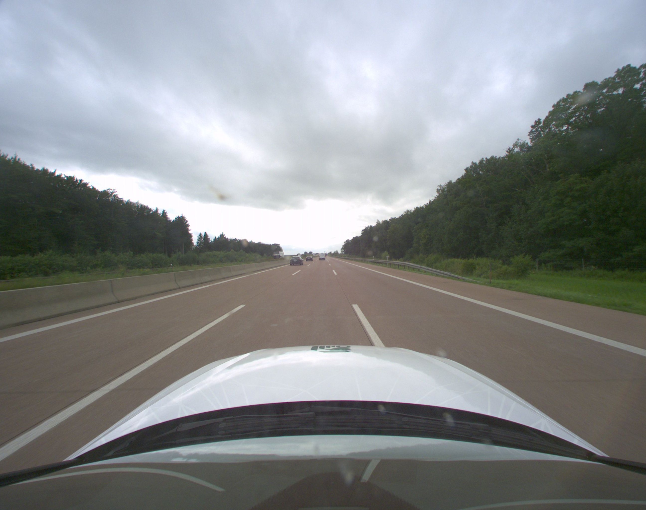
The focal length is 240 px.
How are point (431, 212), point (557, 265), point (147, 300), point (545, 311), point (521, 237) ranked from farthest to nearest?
point (431, 212)
point (521, 237)
point (557, 265)
point (147, 300)
point (545, 311)

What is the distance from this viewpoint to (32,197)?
5319cm

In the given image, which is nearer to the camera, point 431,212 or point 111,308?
point 111,308

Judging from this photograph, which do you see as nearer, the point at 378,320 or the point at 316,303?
the point at 378,320

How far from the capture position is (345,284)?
41.8ft

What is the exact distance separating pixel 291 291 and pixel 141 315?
207 inches

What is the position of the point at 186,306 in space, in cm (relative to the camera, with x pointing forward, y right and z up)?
(755, -440, -162)

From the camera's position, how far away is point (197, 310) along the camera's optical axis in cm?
696

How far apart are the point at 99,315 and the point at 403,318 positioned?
7.99 meters

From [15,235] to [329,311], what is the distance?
251ft

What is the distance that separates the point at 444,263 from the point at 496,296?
965 inches

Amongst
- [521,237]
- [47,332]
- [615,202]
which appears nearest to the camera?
[47,332]

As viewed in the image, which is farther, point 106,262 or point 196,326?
point 106,262

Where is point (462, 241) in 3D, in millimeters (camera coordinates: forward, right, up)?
(50126, 27971, 2447)

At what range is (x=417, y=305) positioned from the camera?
7.27 metres

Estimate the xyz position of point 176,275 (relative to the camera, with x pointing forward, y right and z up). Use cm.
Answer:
(1203, -753, -109)

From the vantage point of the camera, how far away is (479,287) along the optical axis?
1086cm

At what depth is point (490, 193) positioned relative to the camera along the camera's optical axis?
2020 inches

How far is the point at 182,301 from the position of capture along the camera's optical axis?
27.9 ft

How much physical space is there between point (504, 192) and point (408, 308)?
55.8 metres

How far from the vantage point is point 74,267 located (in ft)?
140

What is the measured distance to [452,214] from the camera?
61.2 m

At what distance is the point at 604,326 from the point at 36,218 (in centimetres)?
8662
